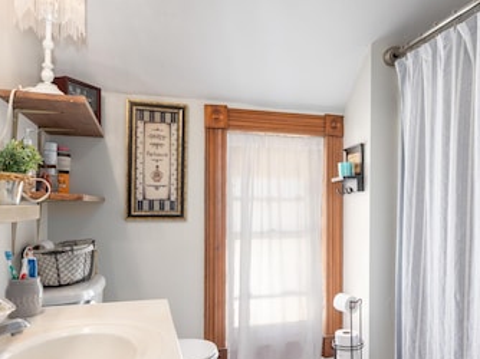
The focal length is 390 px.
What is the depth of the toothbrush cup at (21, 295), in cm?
121.0
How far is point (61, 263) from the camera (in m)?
1.639
